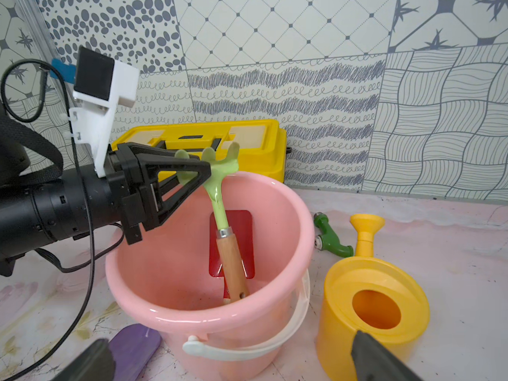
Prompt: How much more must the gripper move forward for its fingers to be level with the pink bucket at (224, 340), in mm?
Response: ~78 mm

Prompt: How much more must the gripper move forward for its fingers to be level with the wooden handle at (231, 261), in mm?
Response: ~179 mm

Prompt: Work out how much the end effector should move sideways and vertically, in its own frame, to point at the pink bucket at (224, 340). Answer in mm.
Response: 6 mm left, 98 mm down

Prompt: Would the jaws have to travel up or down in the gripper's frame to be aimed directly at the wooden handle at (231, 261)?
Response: down

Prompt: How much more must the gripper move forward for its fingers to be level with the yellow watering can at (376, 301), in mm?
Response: ~134 mm

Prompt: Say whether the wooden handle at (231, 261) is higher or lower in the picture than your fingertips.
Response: higher

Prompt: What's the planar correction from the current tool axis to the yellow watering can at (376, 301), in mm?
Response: 151 mm right, 114 mm down

